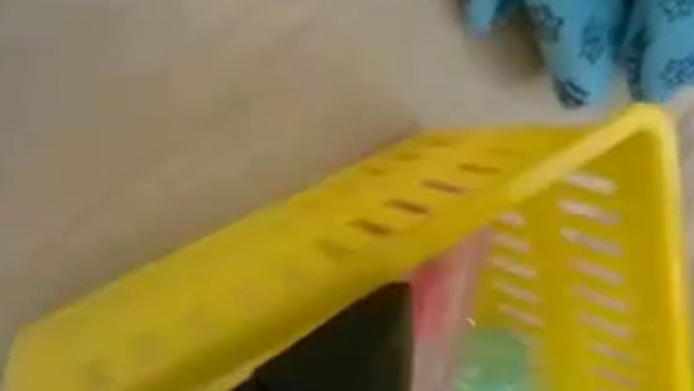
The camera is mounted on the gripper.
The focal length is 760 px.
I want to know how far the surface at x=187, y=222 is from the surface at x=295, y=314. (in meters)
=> 0.064 m
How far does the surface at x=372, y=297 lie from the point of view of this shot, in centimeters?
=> 9.9 cm
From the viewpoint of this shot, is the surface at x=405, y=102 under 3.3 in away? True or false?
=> False
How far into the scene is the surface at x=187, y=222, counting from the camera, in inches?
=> 6.5 in
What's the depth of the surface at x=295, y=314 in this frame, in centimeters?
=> 10.8 cm
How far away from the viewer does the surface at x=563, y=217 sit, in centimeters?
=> 15.2 cm
